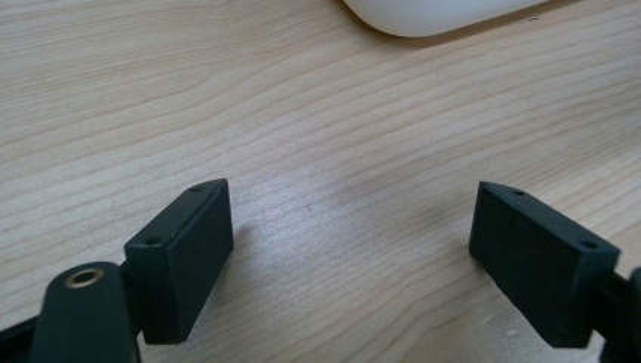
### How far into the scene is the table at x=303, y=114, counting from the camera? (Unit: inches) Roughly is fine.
5 inches.

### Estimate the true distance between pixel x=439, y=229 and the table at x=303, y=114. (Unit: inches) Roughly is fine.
3 inches.

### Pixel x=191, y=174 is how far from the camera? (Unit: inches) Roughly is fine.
5 inches.

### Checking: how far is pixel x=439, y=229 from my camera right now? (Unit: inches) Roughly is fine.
5 inches.

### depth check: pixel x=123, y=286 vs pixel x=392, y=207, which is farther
Pixel x=392, y=207.

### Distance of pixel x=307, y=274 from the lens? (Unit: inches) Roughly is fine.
4 inches.

